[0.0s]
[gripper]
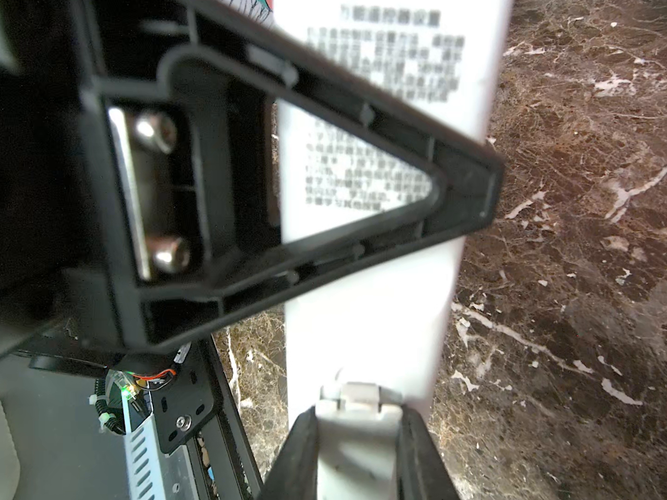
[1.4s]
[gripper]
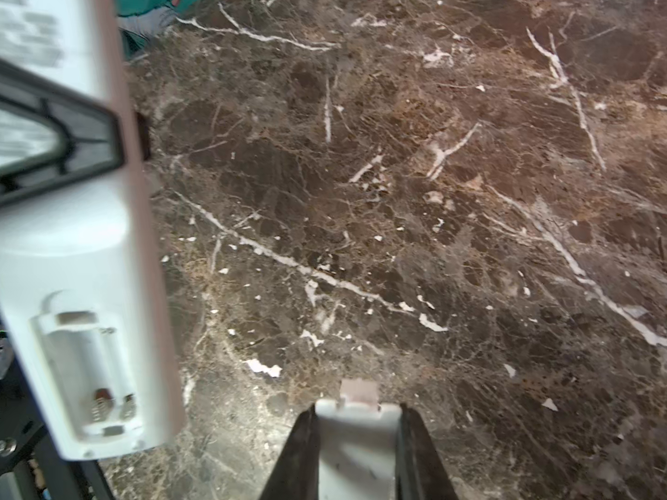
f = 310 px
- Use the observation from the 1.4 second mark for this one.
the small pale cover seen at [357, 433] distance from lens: 9 centimeters
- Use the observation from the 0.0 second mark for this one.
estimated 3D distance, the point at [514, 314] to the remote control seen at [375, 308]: 20 centimeters
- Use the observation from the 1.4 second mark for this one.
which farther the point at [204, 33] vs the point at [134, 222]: the point at [204, 33]
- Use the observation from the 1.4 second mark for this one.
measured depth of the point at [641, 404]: 18 centimeters
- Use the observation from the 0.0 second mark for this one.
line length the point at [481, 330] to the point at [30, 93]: 26 centimeters
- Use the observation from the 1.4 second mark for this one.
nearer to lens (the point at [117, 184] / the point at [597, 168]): the point at [117, 184]
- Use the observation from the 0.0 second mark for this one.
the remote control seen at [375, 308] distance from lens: 8 centimeters
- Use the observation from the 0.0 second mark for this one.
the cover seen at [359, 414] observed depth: 9 centimeters
